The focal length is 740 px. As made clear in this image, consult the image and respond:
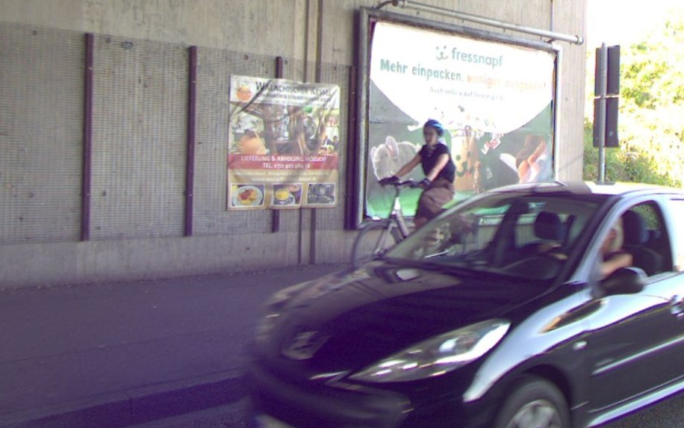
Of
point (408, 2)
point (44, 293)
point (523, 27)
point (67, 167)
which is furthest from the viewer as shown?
point (523, 27)

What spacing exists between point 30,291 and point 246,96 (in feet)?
9.77

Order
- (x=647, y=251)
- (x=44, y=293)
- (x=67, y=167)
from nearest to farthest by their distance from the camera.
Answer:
(x=647, y=251) → (x=44, y=293) → (x=67, y=167)

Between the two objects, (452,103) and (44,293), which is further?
(452,103)

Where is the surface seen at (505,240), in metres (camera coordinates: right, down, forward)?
(1.21, 0.19, 5.38)

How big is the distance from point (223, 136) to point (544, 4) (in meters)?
5.73

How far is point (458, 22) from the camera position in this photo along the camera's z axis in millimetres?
10169

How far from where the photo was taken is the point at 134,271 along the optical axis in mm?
8120

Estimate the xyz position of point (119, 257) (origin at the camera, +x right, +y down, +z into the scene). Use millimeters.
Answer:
(-2251, 408, 8019)

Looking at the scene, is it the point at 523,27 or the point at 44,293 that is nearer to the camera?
the point at 44,293

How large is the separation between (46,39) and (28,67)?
0.31 m

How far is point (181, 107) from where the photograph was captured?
324 inches

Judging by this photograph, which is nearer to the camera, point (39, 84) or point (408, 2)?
point (39, 84)

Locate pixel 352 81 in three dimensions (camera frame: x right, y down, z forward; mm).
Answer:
(153, -1626, 9357)

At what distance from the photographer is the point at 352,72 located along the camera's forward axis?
9.38 meters

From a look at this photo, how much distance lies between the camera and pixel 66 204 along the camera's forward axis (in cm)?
769

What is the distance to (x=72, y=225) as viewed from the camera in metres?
7.74

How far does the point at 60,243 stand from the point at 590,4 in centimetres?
903

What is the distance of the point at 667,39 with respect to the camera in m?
60.4

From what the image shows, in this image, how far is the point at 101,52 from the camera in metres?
7.75

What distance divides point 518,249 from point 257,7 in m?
4.73

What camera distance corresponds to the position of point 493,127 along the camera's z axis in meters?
10.7

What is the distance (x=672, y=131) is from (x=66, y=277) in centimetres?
4648
